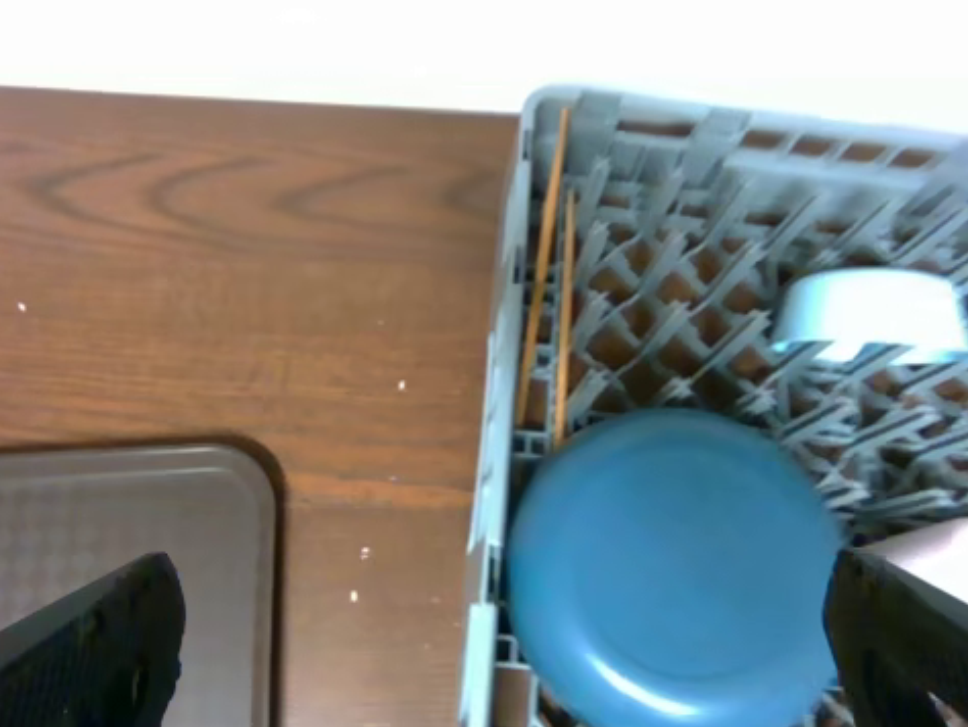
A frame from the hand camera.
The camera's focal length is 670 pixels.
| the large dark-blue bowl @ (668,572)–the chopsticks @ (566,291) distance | 22 cm |
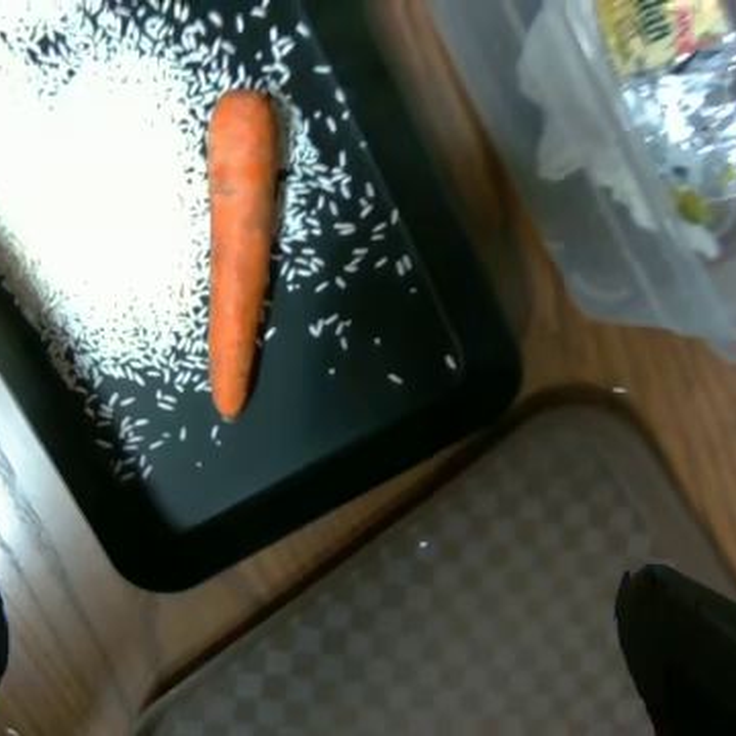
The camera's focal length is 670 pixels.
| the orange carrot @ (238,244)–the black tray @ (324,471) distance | 11 cm |
